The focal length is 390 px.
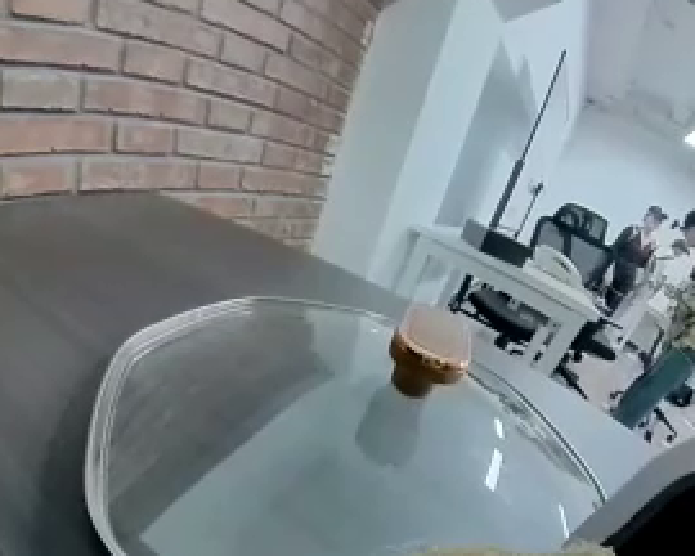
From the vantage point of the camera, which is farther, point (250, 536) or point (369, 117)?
point (369, 117)

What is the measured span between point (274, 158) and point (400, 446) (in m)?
0.848

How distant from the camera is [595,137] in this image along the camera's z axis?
15.332ft

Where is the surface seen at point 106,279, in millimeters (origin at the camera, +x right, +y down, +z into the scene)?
(-195, -10, 294)

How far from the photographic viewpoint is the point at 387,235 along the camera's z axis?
1.172 metres

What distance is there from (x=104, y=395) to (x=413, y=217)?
1183 millimetres

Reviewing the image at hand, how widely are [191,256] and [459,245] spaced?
975mm

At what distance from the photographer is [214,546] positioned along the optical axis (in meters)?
0.108

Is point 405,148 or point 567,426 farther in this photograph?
point 405,148

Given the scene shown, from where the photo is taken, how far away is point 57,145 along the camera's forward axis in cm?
49.4

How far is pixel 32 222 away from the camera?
1.260 ft

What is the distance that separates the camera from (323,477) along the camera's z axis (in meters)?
0.158

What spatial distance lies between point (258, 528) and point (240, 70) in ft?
2.687

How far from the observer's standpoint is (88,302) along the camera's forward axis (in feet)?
0.821

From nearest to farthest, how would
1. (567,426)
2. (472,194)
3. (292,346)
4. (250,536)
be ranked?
1. (250,536)
2. (292,346)
3. (567,426)
4. (472,194)

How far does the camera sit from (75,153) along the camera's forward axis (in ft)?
1.713

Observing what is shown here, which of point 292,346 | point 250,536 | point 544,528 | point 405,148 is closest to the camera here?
point 250,536

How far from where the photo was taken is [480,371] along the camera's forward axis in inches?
13.06

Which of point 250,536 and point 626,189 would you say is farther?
point 626,189

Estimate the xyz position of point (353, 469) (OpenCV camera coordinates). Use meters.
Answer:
(0.005, 0.090, 0.170)

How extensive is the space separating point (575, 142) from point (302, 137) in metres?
5.025

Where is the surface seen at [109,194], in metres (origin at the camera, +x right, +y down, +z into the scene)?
(-0.366, -0.154, 0.578)

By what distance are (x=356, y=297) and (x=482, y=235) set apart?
2.970 ft
